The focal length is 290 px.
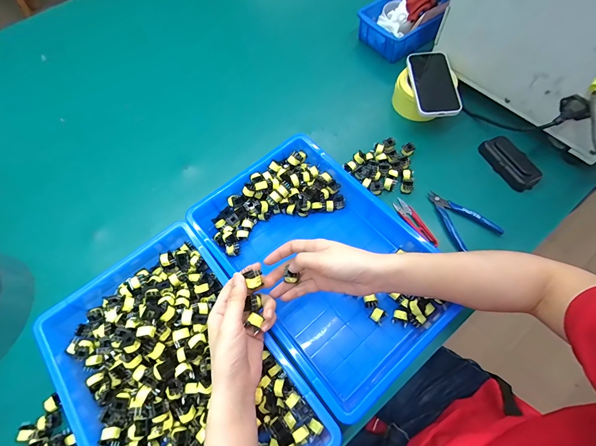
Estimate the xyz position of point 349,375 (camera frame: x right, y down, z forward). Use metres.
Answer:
(0.070, 0.209, 0.401)

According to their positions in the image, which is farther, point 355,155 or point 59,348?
point 355,155

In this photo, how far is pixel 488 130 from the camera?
545 millimetres

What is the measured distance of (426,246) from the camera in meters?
0.41

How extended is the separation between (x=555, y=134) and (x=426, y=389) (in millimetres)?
489

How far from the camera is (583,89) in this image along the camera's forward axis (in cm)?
41.0

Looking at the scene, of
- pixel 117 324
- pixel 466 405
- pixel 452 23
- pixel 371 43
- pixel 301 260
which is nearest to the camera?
pixel 301 260

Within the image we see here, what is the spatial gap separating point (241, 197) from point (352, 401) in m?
0.34

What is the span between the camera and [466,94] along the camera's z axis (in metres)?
0.57

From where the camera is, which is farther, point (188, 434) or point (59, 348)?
point (59, 348)

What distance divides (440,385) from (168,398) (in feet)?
1.39

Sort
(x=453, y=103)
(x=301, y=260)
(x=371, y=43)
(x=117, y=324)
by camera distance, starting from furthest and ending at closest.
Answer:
(x=371, y=43) → (x=453, y=103) → (x=117, y=324) → (x=301, y=260)

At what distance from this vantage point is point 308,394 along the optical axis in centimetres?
34.5

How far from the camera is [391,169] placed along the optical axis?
0.52 m

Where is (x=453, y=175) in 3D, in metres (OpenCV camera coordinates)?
(0.362, -0.110, 0.681)

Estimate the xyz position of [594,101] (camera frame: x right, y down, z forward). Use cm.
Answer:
(41.7, -17.2, 41.2)

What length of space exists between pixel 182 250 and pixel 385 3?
64.5 centimetres

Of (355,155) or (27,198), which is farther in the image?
(27,198)

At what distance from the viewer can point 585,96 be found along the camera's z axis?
41.6cm

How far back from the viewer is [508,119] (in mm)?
530

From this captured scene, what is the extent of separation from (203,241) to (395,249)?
0.980 ft

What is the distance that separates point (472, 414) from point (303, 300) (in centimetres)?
29.6

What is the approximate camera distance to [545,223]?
0.64 metres
